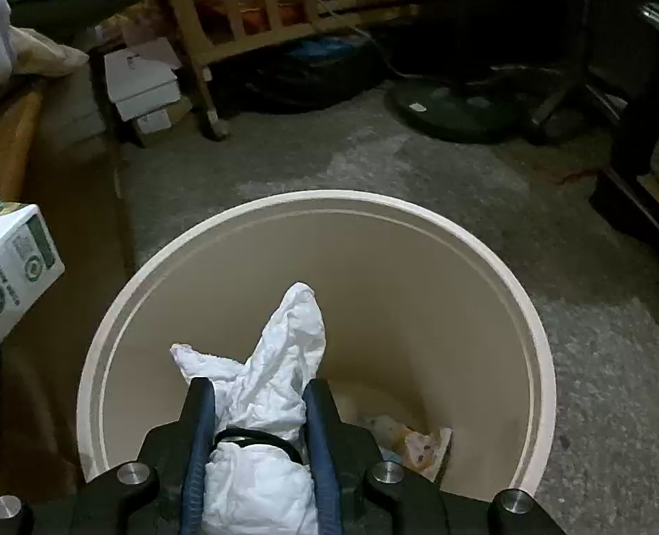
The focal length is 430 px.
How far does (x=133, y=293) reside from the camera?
0.831ft

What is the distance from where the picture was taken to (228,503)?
79 millimetres

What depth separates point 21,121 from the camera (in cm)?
28.6

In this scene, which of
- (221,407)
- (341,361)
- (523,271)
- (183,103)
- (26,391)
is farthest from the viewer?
(183,103)

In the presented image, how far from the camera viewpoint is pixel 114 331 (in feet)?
0.783

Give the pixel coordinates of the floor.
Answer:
(626, 451)

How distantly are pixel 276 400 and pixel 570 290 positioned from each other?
70.8cm

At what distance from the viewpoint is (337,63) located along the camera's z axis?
0.966 m

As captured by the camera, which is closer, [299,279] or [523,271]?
[299,279]

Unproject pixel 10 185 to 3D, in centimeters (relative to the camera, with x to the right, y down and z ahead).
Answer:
(-21.0, -5.8, 22.3)

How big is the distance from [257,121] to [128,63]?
1.336ft

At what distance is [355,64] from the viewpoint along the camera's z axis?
994 millimetres

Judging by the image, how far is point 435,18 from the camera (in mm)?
980

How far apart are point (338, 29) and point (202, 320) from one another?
90.1cm

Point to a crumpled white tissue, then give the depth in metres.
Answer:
[274, 416], 0.102 metres

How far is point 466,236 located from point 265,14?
0.853 m

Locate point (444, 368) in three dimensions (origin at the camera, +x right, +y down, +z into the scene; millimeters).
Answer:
(96, 81, 335)

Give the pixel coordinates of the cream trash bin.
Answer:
(533, 347)

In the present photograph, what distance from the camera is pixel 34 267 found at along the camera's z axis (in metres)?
0.130

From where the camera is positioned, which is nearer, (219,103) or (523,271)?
(523,271)
